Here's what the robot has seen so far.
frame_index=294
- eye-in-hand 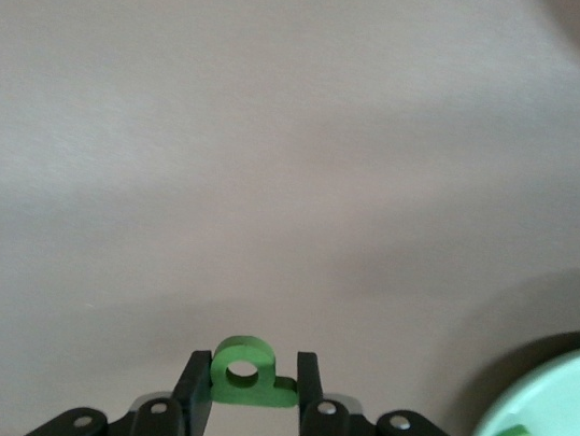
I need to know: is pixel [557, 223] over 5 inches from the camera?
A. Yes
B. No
A
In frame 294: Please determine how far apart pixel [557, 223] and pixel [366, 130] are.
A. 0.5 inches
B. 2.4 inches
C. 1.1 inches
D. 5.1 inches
D
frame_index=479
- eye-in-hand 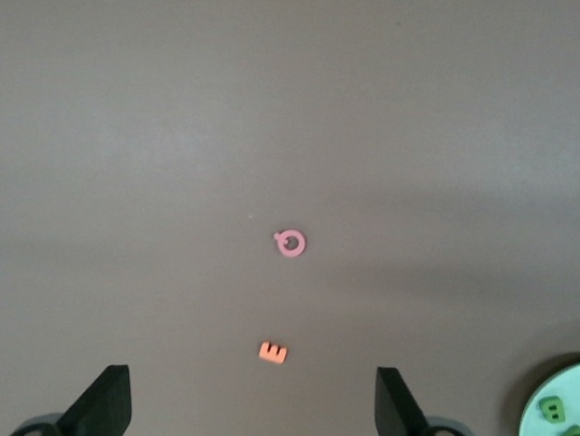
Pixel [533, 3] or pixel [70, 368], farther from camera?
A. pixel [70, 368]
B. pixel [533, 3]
A
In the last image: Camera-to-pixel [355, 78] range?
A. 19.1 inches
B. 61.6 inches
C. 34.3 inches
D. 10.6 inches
A
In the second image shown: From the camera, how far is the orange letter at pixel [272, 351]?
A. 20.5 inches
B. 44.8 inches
A
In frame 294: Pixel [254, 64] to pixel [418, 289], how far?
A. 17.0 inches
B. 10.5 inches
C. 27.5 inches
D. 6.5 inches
D
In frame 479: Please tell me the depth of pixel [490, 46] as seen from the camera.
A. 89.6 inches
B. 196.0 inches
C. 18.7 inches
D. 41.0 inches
C
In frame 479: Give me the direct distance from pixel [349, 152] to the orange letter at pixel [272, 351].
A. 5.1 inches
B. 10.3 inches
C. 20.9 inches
B
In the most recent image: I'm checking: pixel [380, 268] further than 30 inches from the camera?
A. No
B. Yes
A
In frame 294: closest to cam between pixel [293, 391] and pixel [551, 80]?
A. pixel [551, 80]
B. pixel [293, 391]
B
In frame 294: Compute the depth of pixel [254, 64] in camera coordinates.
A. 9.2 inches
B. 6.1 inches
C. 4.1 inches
A
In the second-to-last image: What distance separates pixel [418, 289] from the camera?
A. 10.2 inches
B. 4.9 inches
A
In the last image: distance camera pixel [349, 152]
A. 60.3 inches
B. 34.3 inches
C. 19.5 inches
C
